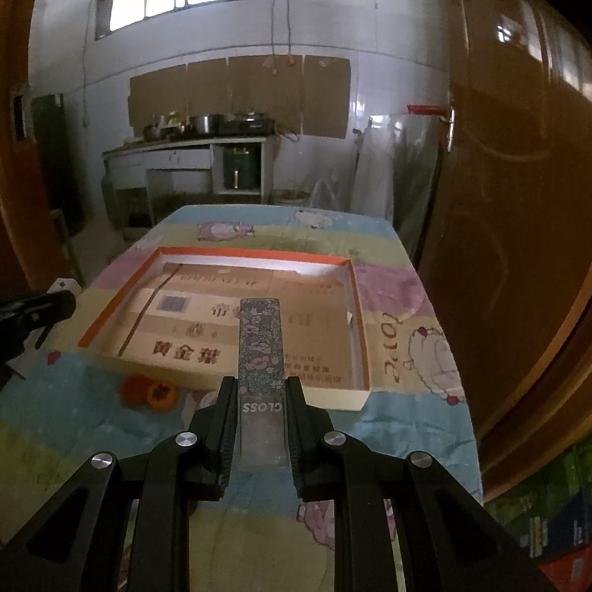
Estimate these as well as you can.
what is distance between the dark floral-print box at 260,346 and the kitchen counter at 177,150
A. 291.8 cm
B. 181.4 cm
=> B.
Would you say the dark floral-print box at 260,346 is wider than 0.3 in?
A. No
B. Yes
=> B.
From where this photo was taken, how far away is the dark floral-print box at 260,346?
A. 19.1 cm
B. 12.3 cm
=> B.
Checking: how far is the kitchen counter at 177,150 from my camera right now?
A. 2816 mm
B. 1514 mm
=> B.
